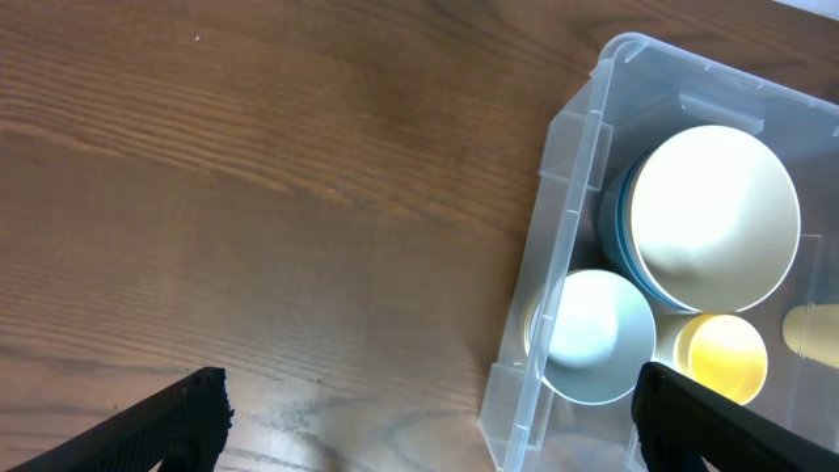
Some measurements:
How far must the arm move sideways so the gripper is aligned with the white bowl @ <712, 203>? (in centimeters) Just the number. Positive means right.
28.9
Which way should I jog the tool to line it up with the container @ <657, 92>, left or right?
right
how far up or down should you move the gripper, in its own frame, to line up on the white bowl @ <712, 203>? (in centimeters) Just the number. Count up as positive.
-8.2
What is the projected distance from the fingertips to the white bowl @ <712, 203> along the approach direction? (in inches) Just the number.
12.6
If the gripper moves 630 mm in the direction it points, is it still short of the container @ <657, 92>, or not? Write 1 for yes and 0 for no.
0
